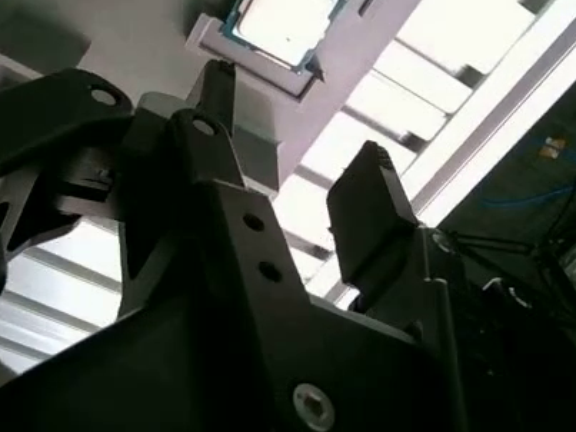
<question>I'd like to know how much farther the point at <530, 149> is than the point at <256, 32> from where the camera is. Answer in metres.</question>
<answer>1.079 m</answer>
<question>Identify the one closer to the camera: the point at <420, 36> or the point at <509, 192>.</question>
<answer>the point at <420, 36></answer>
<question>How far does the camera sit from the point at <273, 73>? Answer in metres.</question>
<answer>0.232 m</answer>
